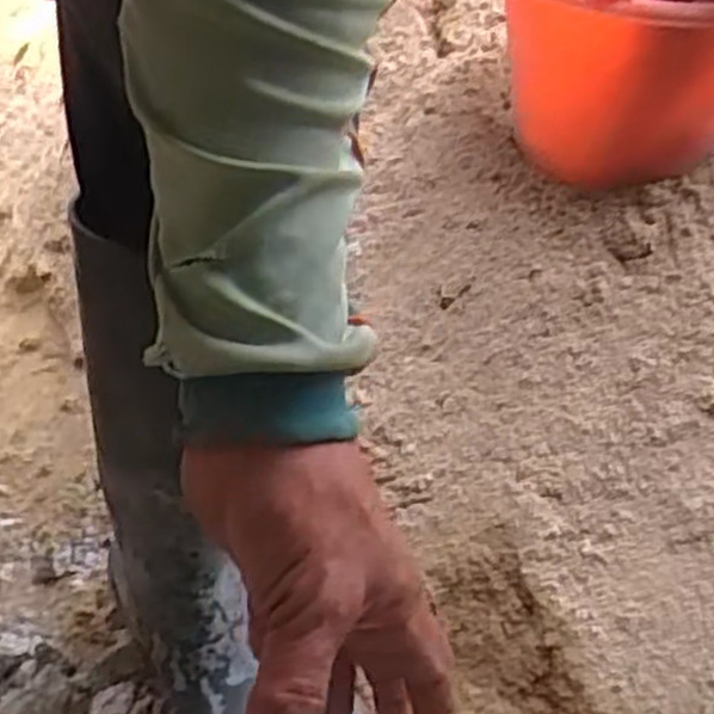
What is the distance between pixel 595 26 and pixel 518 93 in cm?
7.7

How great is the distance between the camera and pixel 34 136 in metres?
1.152

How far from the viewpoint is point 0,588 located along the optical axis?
2.634ft

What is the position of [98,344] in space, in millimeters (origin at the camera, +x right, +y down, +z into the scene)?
(-148, -7, 547)

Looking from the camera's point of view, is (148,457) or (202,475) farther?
(148,457)

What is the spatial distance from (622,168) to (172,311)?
0.446m

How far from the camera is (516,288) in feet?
2.288

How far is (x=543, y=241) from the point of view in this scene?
0.702 meters

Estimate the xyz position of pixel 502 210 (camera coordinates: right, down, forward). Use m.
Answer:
(0.114, -0.115, 0.733)

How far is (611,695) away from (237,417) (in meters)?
0.353

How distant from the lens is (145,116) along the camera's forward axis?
353 millimetres

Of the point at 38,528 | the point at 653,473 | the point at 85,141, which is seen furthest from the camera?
the point at 38,528

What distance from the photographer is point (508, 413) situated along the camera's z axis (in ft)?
2.197

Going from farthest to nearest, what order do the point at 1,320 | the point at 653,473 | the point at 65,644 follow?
1. the point at 1,320
2. the point at 65,644
3. the point at 653,473

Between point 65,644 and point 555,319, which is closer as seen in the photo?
point 555,319

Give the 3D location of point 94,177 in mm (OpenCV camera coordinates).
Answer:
(-142, -98, 516)

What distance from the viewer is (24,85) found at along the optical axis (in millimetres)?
1254

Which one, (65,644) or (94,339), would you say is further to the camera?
(65,644)

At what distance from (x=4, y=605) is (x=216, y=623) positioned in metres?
0.260

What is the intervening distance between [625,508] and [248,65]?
39.9 cm

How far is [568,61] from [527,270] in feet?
0.526

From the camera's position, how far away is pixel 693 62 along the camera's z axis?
0.638 metres

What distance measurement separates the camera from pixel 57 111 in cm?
115.4
